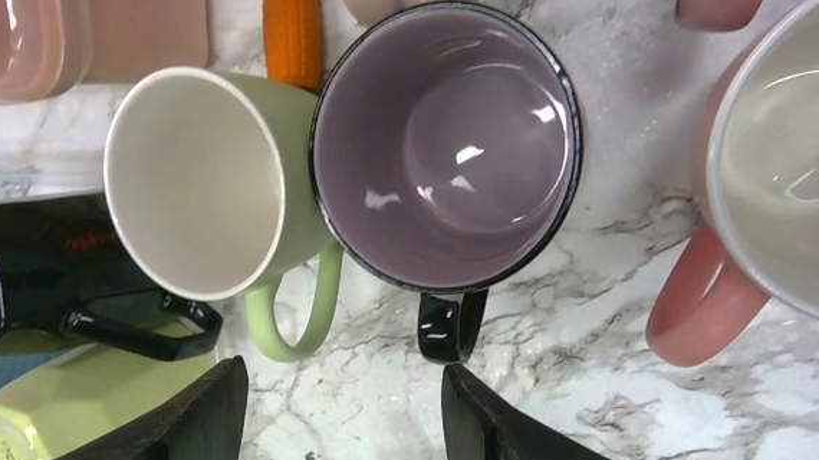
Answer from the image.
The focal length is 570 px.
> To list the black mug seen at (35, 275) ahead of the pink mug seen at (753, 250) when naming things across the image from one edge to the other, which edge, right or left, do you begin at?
left
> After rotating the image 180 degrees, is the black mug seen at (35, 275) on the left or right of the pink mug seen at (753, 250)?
right
